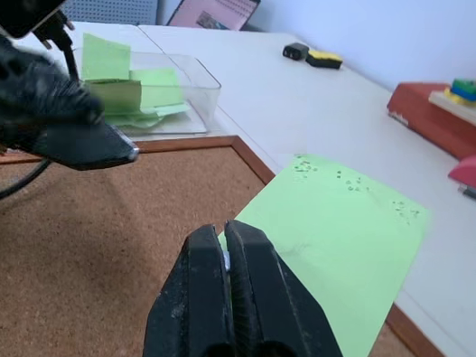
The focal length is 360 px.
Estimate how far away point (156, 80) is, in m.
0.409
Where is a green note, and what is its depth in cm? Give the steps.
Location: (349, 233)
Edges: (238, 216), (396, 295)
Span in the image = √((396 - 238)² + (295 - 216)²) = 177 px
Physical span ≈ 5.7 cm
Distance = focal length · physical span / span in the image = 360 · 5.7 / 177 = 11.6 cm
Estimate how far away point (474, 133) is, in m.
0.458
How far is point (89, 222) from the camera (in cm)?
24.5
